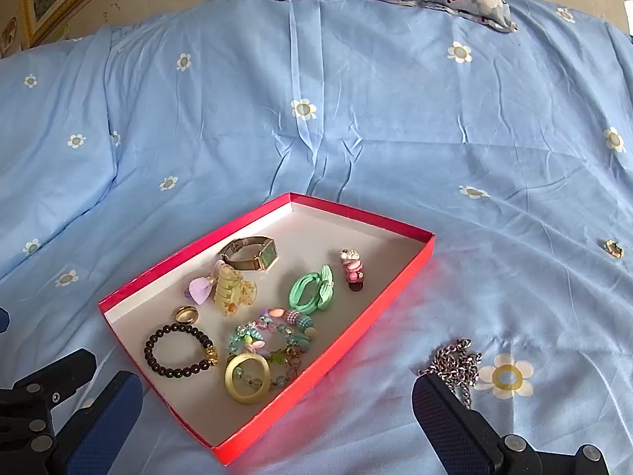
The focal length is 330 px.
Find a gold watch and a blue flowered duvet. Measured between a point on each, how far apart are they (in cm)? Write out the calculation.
Gold watch: pixel (251, 255), depth: about 36.7 cm
Blue flowered duvet: pixel (479, 140), depth: about 41.8 cm
Difference across the image: about 41.4 cm
Depth difference = 41.8 - 36.7 = 5.1 cm
Straight-line distance = sqrt(difference across the image^2 + depth difference^2) = sqrt(41.4^2 + 5.1^2) = 41.7 cm
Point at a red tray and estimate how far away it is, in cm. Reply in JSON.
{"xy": [376, 309], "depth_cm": 24.3}
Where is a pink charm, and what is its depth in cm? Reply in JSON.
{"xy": [352, 265], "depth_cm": 30.3}
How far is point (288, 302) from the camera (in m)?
0.29
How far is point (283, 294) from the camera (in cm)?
30.5
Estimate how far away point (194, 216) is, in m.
0.51
